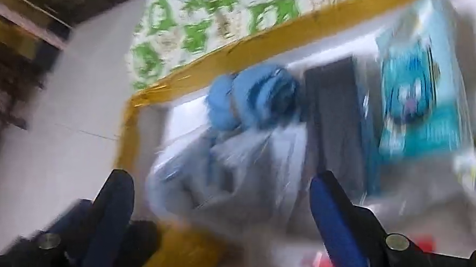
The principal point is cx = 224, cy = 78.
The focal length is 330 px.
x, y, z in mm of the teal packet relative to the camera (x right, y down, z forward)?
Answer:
[87, 13, 119]
